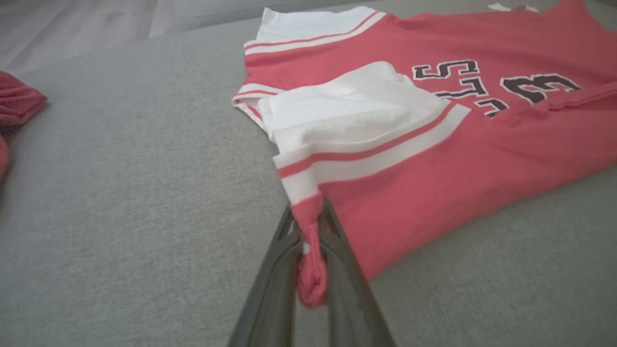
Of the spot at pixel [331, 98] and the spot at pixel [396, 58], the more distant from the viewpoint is the spot at pixel [396, 58].
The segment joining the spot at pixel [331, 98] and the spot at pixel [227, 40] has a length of 18 cm.
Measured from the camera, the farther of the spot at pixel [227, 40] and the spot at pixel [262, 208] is the spot at pixel [227, 40].
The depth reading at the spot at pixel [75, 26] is 134 cm.
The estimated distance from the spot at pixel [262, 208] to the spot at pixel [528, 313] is 15 cm.
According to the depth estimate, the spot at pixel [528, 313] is 12 cm from the camera.
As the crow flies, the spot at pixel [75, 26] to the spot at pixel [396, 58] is 206 cm.
